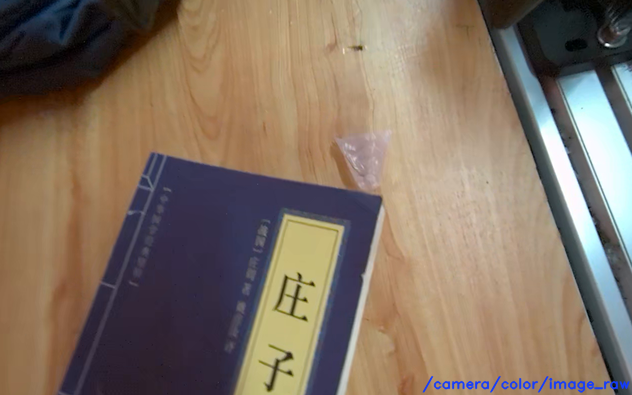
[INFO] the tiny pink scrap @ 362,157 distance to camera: 18.5cm
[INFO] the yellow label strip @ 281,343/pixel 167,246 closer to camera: the yellow label strip @ 281,343
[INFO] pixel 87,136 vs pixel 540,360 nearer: pixel 540,360
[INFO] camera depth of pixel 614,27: 17.1cm
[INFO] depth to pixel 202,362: 15.4cm
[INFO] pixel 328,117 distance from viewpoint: 19.4cm
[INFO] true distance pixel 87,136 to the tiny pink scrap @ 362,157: 16.8cm
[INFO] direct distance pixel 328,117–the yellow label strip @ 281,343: 11.5cm
